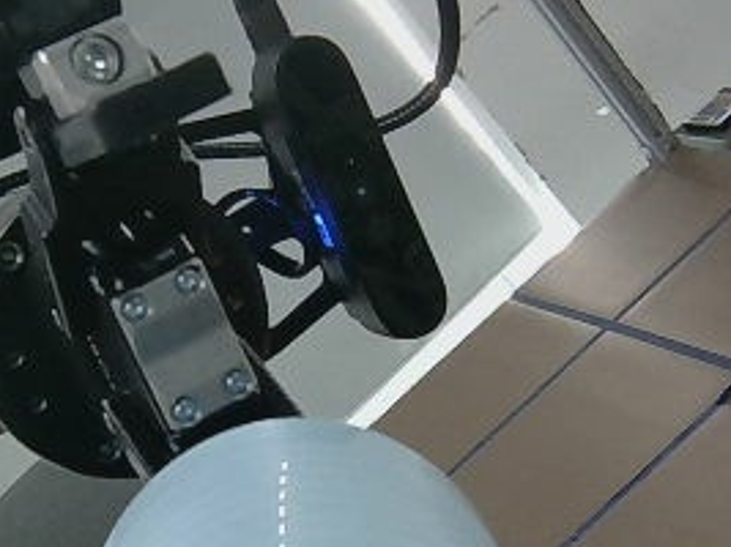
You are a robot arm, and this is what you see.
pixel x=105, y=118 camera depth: 0.235 meters.
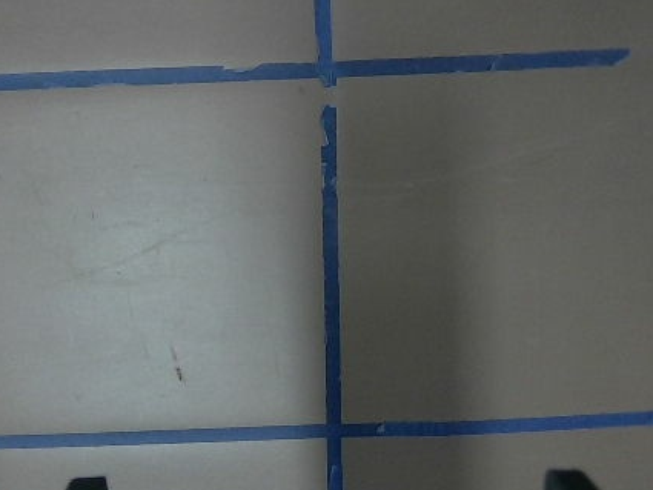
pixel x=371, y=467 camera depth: 0.496 meters.
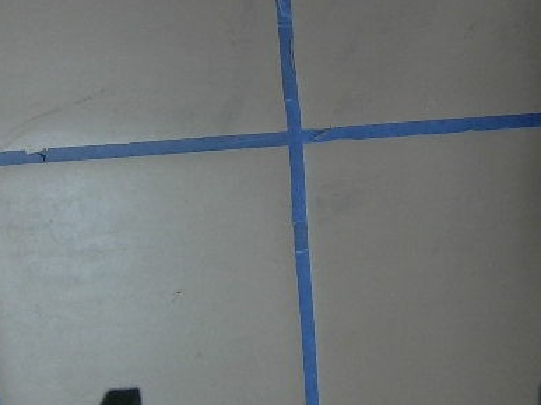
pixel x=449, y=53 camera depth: 0.436 meters.
